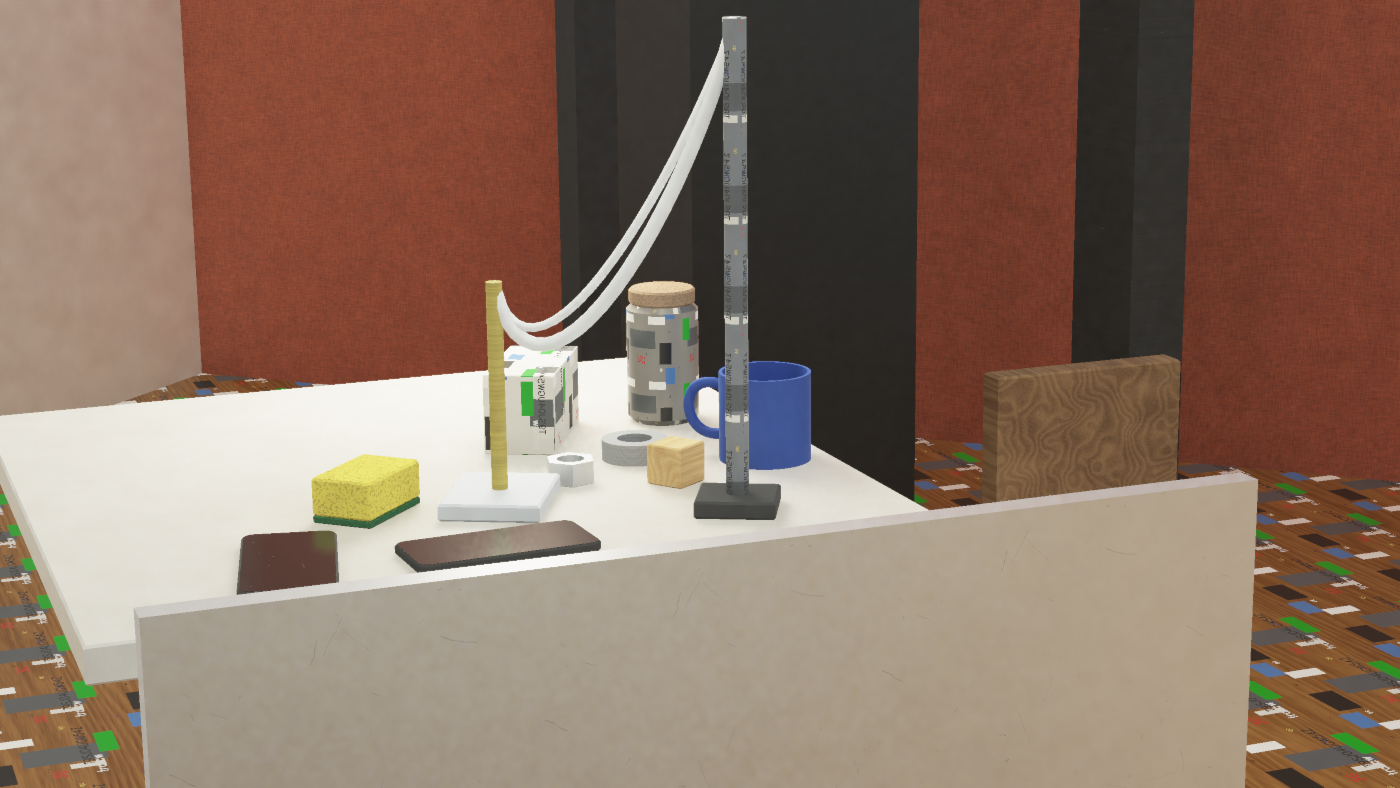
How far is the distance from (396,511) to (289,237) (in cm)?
338.5

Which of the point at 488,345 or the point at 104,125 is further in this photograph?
the point at 104,125

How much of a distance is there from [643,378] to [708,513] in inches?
13.00

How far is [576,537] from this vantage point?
76.04 inches

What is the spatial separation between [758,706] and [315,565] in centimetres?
50.5

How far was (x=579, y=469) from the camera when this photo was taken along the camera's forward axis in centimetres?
210.8

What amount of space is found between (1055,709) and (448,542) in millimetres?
561

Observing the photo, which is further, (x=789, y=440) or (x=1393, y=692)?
(x=1393, y=692)

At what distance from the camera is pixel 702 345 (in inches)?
149.50

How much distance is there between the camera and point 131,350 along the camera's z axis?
5238 mm

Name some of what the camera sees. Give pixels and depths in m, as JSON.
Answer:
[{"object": "box", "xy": [537, 399], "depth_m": 2.206}, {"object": "phone", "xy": [287, 561], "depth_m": 1.876}]

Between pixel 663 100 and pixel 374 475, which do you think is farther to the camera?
pixel 663 100

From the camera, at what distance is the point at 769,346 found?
3.840 metres

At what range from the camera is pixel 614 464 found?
218.0 centimetres

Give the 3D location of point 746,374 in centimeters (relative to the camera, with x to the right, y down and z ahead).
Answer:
(3.8, -1.6, 200.3)

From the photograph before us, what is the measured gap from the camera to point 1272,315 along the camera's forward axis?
4.512 m

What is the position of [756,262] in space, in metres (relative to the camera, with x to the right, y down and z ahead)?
(0.088, -0.206, 3.801)

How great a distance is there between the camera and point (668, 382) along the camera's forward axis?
2.305 metres
